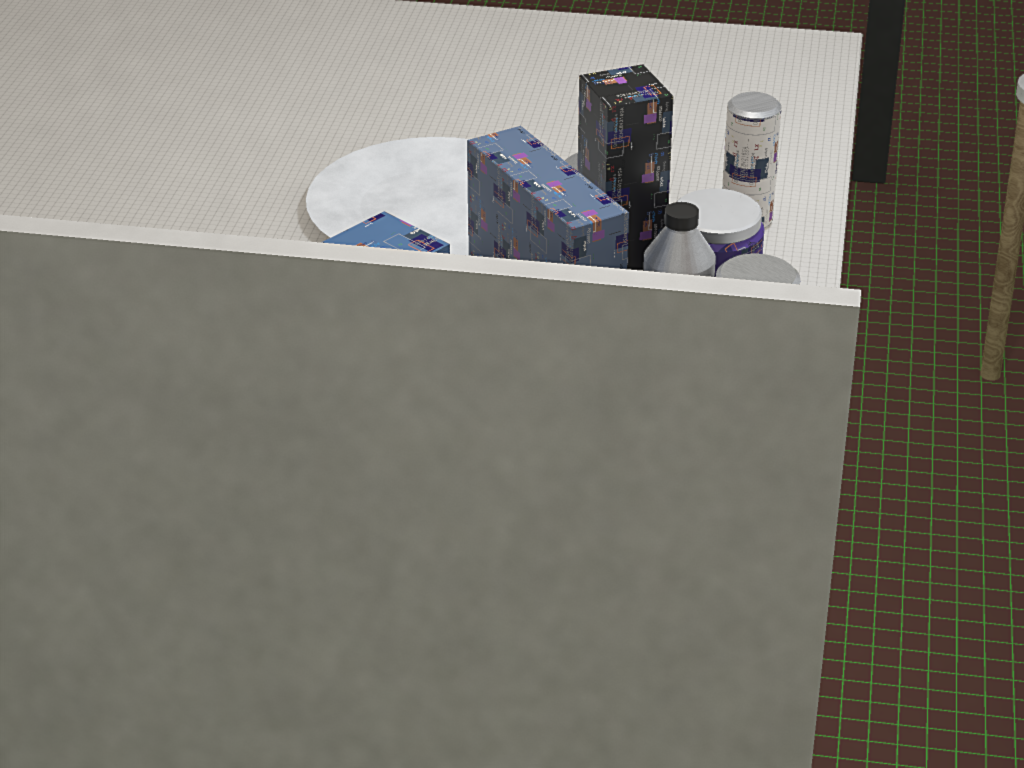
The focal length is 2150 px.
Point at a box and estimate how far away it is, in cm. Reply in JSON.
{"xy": [628, 147], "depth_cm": 197.7}
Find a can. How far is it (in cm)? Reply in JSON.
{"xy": [753, 148], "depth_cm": 210.9}
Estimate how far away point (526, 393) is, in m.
1.399
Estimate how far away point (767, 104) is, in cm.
210.5
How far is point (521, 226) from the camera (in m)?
1.952
